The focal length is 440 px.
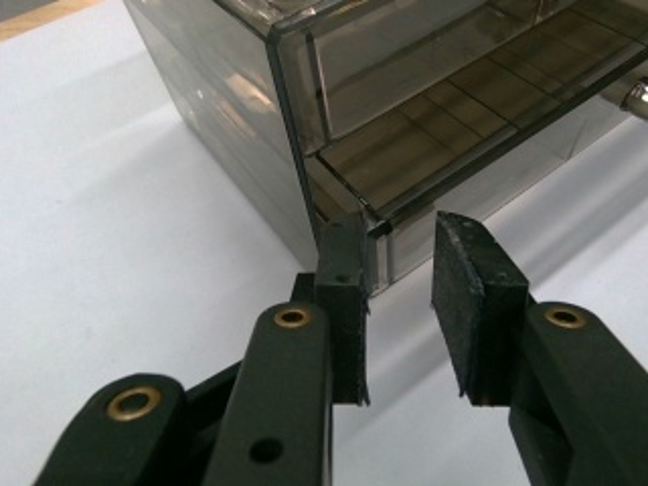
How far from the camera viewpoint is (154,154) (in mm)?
217

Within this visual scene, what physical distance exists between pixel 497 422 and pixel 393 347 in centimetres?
4.0

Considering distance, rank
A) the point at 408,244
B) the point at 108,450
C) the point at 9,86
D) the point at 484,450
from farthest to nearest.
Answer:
the point at 9,86, the point at 484,450, the point at 408,244, the point at 108,450

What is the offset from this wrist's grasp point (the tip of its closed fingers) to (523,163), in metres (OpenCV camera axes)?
(0.044, -0.027, 0.023)

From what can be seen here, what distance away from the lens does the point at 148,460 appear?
0.170 feet

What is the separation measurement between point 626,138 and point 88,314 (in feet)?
0.778

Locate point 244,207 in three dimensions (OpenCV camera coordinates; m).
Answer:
(-0.034, -0.015, 0.191)

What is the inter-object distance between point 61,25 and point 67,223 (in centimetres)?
17.5

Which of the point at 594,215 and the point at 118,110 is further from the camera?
the point at 118,110

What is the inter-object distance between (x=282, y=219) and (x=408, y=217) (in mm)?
58

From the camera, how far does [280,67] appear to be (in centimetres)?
7.9

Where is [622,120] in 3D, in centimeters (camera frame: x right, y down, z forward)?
(13.1, -5.4, 18.2)

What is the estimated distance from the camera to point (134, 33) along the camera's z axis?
0.921 ft

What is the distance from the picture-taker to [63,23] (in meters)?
0.299

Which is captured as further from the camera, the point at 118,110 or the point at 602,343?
the point at 118,110

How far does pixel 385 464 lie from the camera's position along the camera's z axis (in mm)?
131

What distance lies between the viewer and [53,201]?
8.22 inches

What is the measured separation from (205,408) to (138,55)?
25.5 centimetres

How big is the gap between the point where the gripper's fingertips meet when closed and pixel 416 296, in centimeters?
5.4

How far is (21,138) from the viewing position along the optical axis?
0.777 feet

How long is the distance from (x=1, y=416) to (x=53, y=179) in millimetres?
109

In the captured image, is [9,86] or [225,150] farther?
[9,86]

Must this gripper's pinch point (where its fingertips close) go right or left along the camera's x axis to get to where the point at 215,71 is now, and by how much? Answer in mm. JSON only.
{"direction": "left", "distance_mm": 42}

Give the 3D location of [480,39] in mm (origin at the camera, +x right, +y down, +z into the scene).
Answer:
(40, -51, 108)

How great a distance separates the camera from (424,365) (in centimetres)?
14.6

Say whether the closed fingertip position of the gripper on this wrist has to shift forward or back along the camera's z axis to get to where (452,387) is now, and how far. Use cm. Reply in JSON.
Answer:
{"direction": "forward", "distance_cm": 3.0}

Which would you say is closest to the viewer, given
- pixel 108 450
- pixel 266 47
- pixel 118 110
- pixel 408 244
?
pixel 108 450
